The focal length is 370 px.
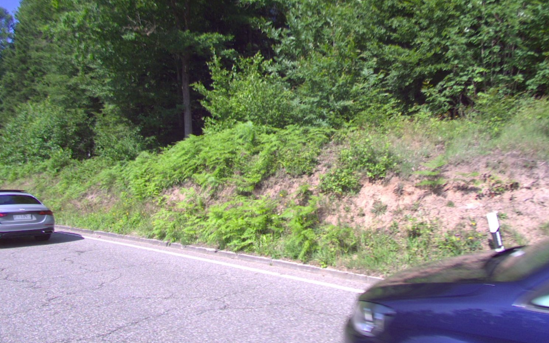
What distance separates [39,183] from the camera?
23.7 m

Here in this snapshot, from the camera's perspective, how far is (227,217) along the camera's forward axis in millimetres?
8487

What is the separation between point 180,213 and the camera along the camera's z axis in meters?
10.9

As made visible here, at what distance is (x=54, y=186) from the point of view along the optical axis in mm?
22386

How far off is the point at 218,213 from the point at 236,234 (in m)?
0.66

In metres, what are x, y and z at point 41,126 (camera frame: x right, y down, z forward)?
(-15.82, -2.96, 25.35)

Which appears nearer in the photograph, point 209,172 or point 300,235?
point 300,235

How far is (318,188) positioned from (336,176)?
49cm

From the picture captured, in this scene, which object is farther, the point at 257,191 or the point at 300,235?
the point at 257,191

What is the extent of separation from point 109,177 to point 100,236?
4.48 meters

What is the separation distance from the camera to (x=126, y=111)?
21938 mm

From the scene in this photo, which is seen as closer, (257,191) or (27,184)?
(257,191)

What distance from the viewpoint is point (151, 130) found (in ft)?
73.9

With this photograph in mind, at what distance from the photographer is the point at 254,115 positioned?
44.0 ft

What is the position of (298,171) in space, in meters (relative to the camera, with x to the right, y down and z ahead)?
(0.59, 0.00, 9.09)

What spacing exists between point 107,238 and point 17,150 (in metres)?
21.1

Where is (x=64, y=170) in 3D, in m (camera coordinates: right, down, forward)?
(-13.34, -0.05, 23.55)

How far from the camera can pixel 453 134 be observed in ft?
24.1

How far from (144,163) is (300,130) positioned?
7480 mm

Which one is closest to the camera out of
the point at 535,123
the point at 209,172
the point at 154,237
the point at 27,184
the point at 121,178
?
the point at 535,123

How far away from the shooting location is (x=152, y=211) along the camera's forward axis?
12.0 meters

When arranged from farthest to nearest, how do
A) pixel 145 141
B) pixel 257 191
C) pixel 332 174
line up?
1. pixel 145 141
2. pixel 257 191
3. pixel 332 174

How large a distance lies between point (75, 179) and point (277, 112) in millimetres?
13302
